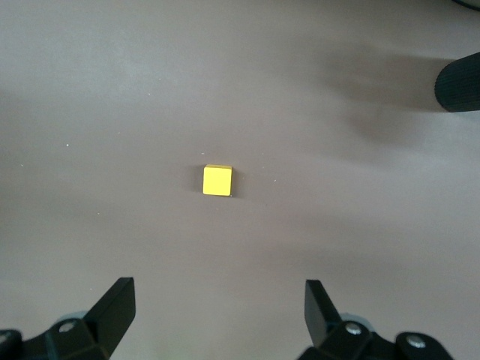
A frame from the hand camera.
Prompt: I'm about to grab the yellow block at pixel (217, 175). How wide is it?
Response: Roughly 5.0 cm.

